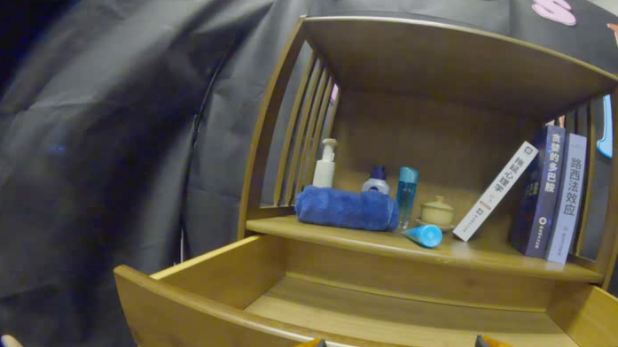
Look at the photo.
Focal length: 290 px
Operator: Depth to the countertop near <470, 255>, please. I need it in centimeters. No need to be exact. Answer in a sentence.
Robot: Seen from the camera, the countertop near <470, 255> lies at a depth of 33 cm.
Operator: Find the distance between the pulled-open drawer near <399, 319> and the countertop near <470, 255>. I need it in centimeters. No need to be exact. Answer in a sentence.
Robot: Going straight from the pulled-open drawer near <399, 319> to the countertop near <470, 255> covers 14 cm.
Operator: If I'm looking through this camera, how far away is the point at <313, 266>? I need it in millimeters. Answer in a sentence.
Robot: Looking through the camera, the point at <313, 266> is about 453 mm away.
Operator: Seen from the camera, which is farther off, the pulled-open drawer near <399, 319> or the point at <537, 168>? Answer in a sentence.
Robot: Depth comparison of the pulled-open drawer near <399, 319> and the point at <537, 168>: the farther is the point at <537, 168>.
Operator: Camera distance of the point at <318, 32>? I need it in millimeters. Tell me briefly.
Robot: The point at <318, 32> is at a depth of 467 mm.
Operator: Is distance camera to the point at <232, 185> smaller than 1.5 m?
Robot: yes
